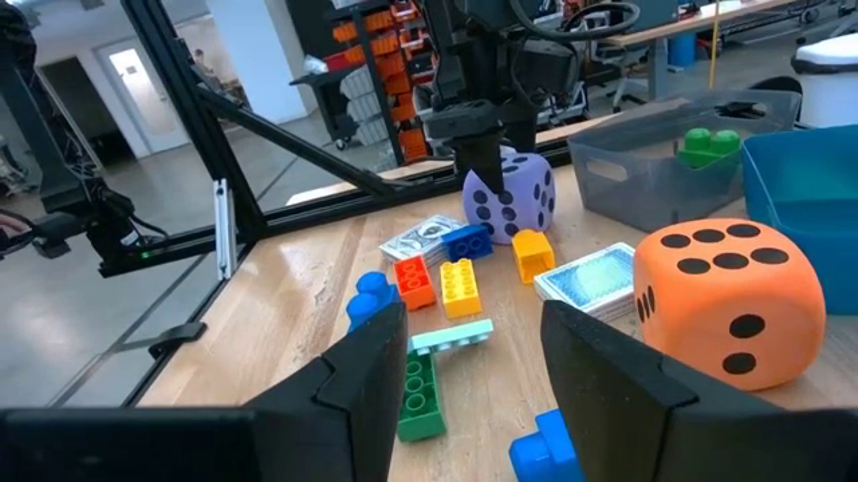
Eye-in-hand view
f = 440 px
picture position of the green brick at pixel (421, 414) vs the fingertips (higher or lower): lower
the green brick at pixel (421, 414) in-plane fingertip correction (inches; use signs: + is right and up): (-0.7, -5.8)
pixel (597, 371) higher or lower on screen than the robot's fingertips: lower
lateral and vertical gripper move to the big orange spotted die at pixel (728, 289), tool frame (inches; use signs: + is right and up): (5.8, -1.9)
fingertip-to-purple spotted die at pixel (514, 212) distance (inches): 13.8
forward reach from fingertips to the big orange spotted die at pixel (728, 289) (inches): 4.3
